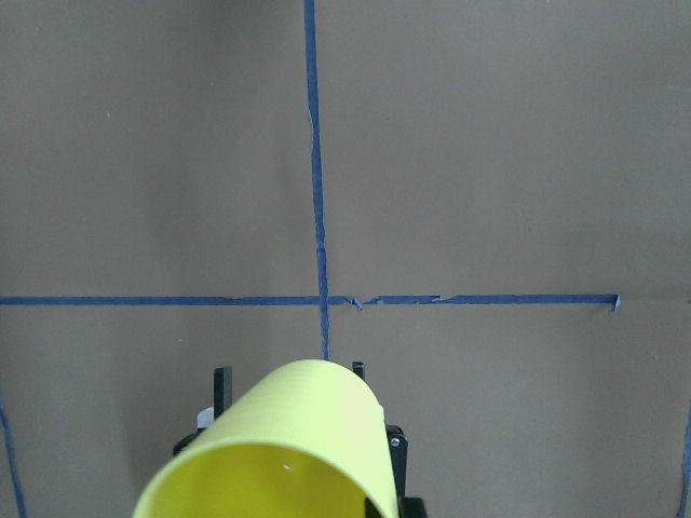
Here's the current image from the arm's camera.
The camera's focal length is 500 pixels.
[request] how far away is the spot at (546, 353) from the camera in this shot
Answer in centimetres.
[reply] It's 53.2 centimetres away.
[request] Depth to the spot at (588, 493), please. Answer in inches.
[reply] The depth is 22.1 inches.
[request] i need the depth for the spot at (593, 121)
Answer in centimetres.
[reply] It's 48.1 centimetres away.
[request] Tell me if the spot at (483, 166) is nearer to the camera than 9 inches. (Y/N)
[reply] N.
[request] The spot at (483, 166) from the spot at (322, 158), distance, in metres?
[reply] roughly 0.162 metres
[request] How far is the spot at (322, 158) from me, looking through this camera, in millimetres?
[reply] Roughly 509 millimetres from the viewpoint.
